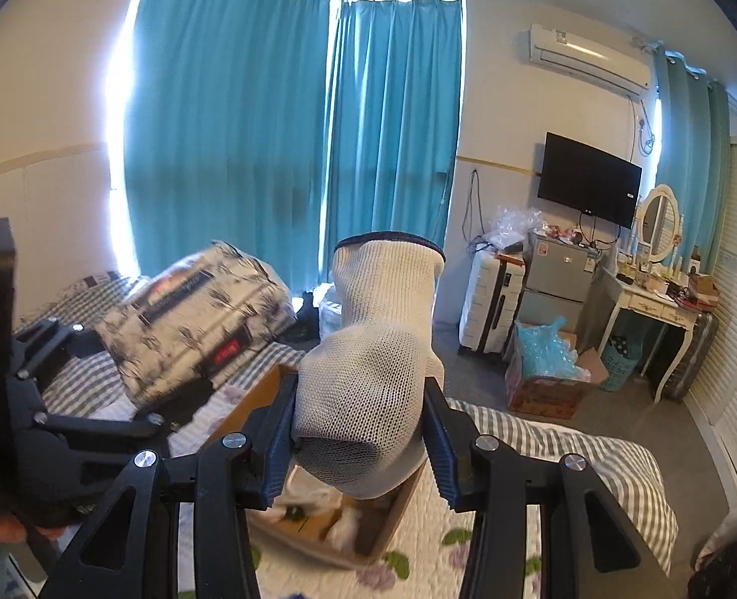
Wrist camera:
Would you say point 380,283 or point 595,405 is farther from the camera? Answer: point 595,405
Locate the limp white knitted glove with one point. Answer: 372,366
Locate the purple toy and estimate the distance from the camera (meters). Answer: Not in this picture
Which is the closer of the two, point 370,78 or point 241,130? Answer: point 241,130
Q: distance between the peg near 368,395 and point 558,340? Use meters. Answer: Can't see any peg
